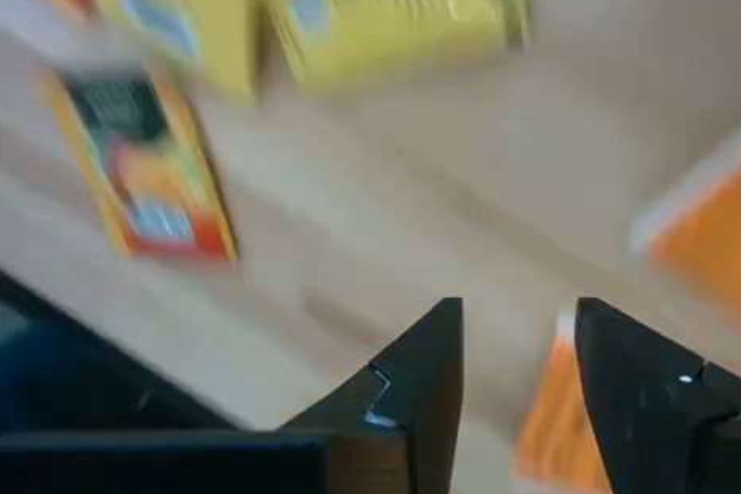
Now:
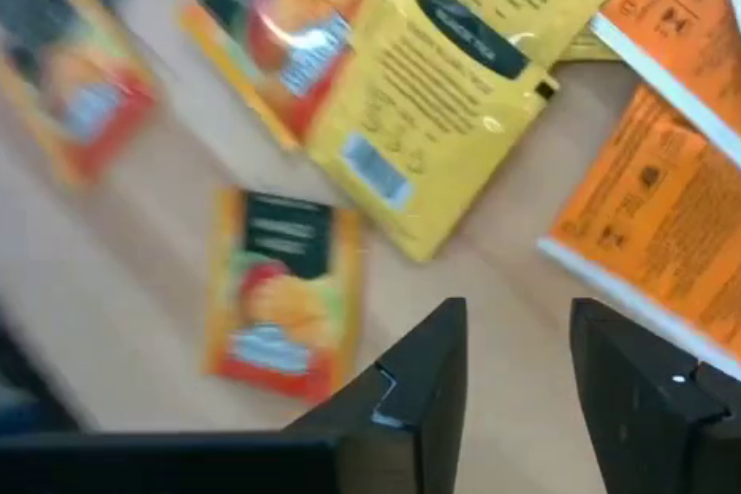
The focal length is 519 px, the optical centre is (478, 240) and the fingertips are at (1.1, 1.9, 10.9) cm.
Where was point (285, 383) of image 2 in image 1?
[186, 250]
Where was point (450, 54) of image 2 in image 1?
out of view
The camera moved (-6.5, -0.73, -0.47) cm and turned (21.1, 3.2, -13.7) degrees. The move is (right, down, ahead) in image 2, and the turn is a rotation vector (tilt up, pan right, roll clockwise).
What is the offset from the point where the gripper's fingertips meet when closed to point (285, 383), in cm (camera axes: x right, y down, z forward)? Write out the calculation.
In image 1: (186, 250)
Lens distortion: small
Corrected for the turn = (186, 250) rotated by (-21.1, -3.2, 13.7) degrees = (112, 371)
Disparity in x = 112 − 285 = -173 px
Pixels from centre = 112 − 478 = -366 px
Depth = (focal length × move right − pixels from centre × move ahead) ÷ disparity = (519 × (-6.5) − (-366) × (-0.47)) ÷ (-173) = (-3373.5 − 172.02) ÷ (-173) = -3545.52 ÷ (-173) = 20.5 cm
Right of the camera = (x − centre x) × depth ÷ focal length = (285 − 478) × 20.5 ÷ 519 = -7.6 cm
Down from the camera = (y − centre y) × depth ÷ focal length = (383 − 240) × 20.5 ÷ 519 = 5.6 cm
From the fingertips = (right, down, depth) − fingertips = (-7.6, 5.6, 20.5) − (1.1, 1.9, 10.9) = (-8.7, 3.7, 9.6) cm
Between the fingers? no
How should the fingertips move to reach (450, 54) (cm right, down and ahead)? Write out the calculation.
In image 1: out of view, so can't triangulate
Depth by eye ≈ 16.2 cm
Right of the camera = (x − centre x) × depth ÷ focal length = (450 − 478) × 16.2 ÷ 519 = -0.9 cm
Down from the camera = (y − centre y) × depth ÷ focal length = (54 − 240) × 16.2 ÷ 519 = -5.8 cm
From the fingertips = (right, down, depth) − fingertips = (-0.9, -5.8, 16.2) − (1.1, 1.9, 10.9) = (-2.0, -7.7, 5.3) cm
Between the fingers? no
